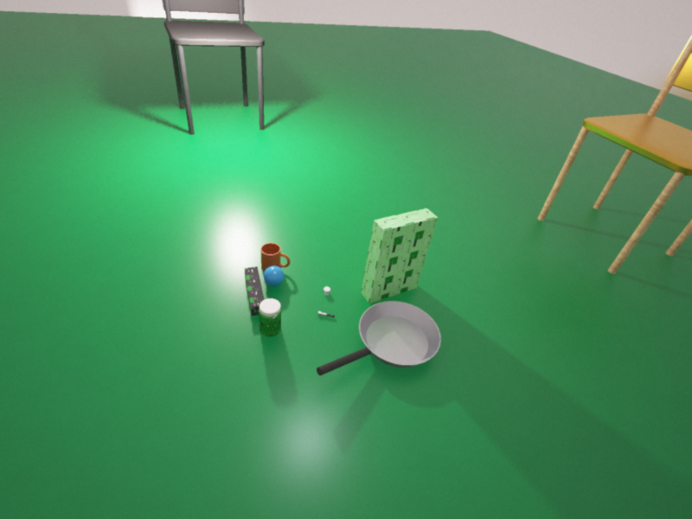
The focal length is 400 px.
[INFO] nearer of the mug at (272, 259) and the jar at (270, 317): the jar
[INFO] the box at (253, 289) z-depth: 123.7 cm
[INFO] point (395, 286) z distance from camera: 131.4 cm
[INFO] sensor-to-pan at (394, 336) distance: 119.7 cm
